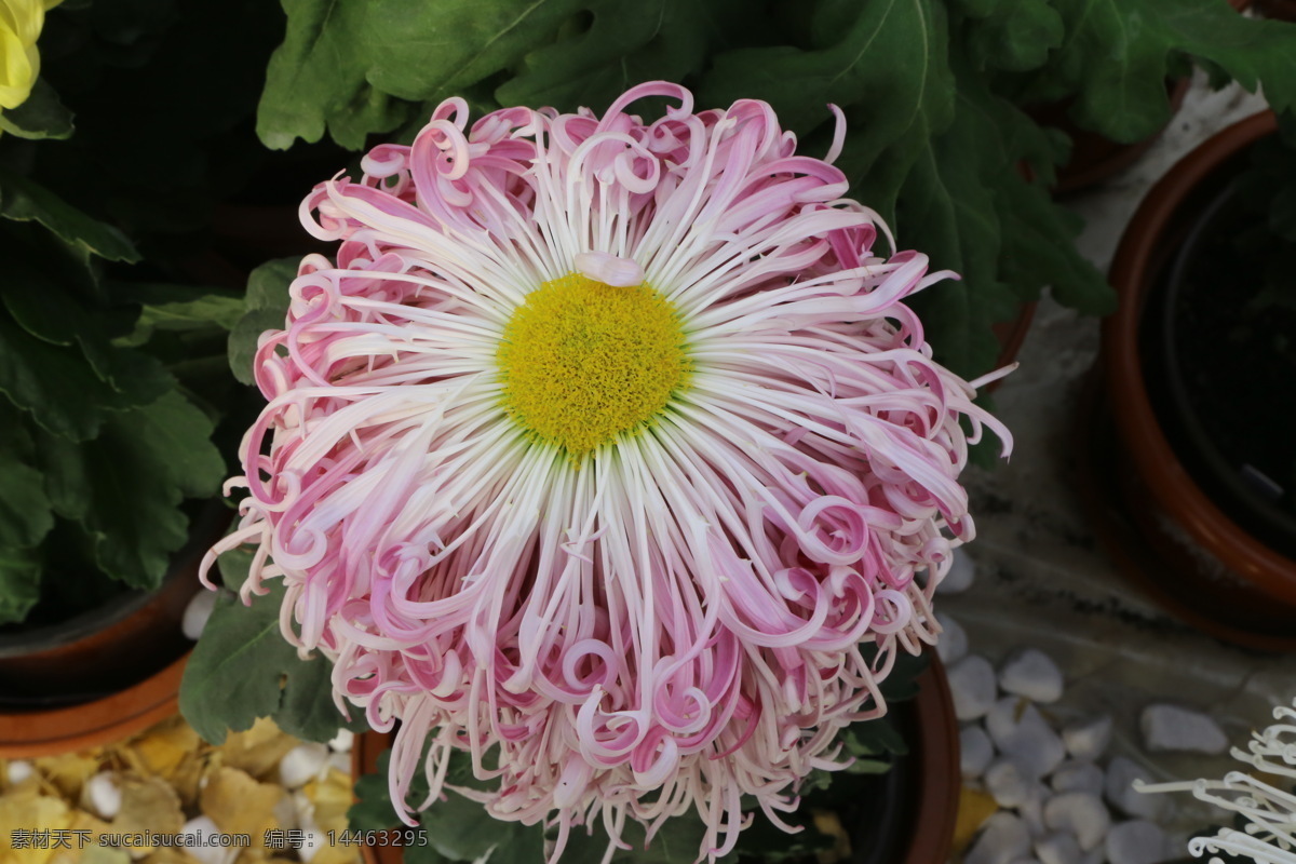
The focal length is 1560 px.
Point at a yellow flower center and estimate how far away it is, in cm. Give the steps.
Position in the image: (590, 362)
Edge pixels: (504, 393), (680, 331)
Apparent size = √((680 - 504)² + (393 - 331)²) = 187 px
Physical size ≈ 3.2 cm
Depth = focal length · physical size / apparent size = 1560 · 3.2 / 187 = 26.7 cm
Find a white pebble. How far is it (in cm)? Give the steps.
Position in the image: (1024, 736)
Edge pixels: (994, 703), (1054, 767)
Apparent size = √((1054 - 994)² + (767 - 703)²) = 88 px
Physical size ≈ 2.6 cm
Depth = focal length · physical size / apparent size = 1560 · 2.6 / 88 = 46.1 cm
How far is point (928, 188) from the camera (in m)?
0.328
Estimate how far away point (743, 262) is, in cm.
27.2
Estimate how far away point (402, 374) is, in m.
0.268
